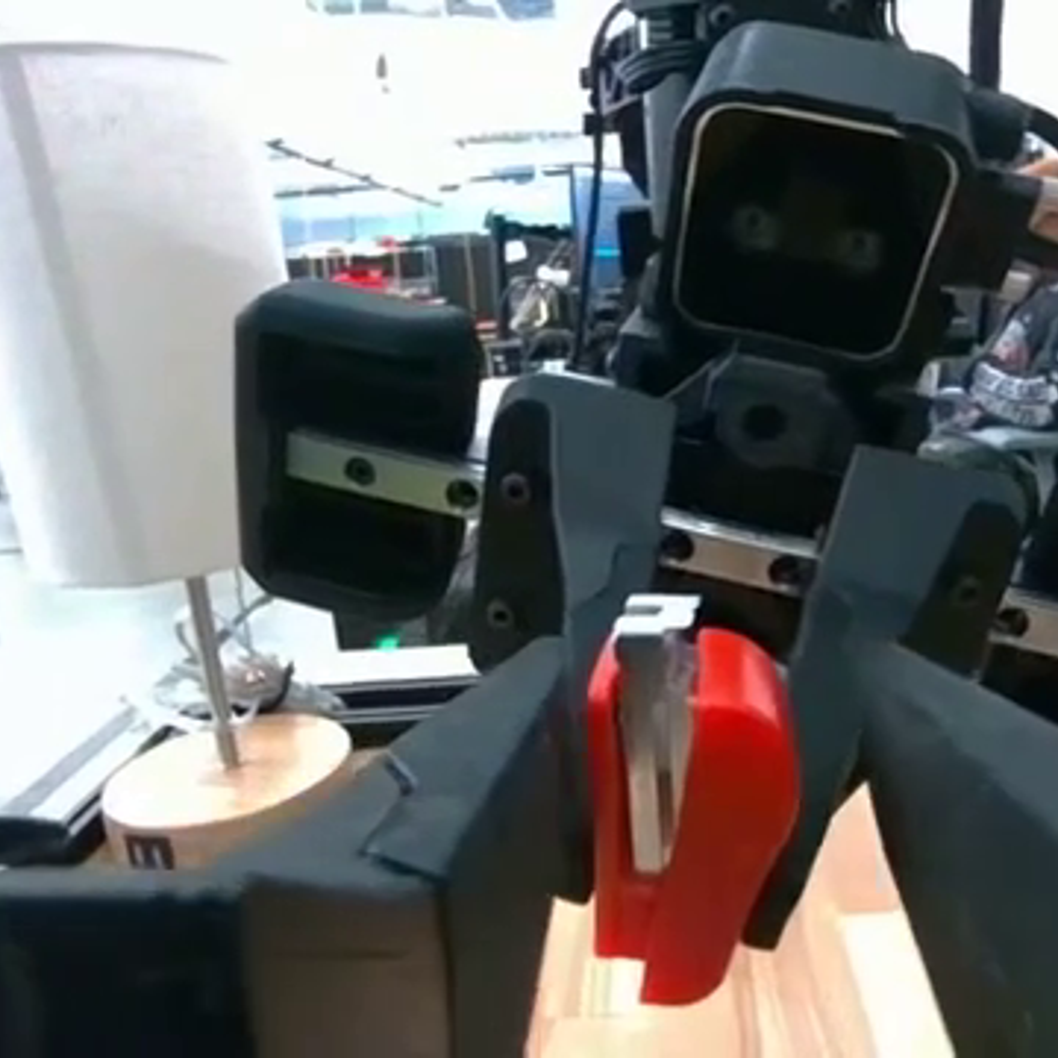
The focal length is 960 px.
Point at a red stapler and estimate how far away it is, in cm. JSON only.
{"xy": [689, 709], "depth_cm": 9.6}
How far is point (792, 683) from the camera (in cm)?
13.1
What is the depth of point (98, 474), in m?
0.446
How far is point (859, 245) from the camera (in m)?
0.167
